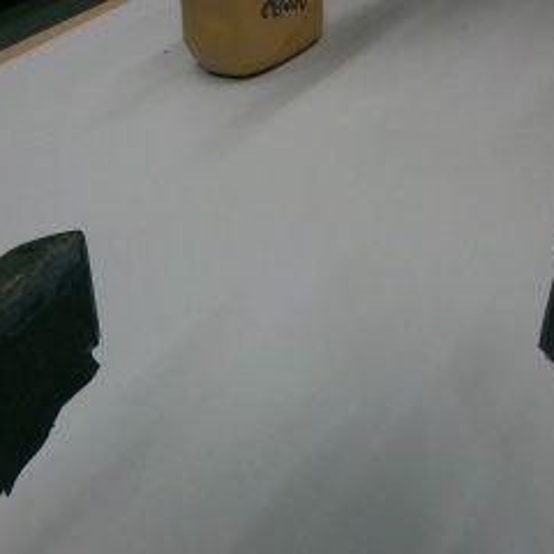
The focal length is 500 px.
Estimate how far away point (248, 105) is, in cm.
26.8
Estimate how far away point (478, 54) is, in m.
0.27
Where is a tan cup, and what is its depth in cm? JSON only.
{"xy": [245, 35], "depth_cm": 26.7}
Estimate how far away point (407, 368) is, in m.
0.14
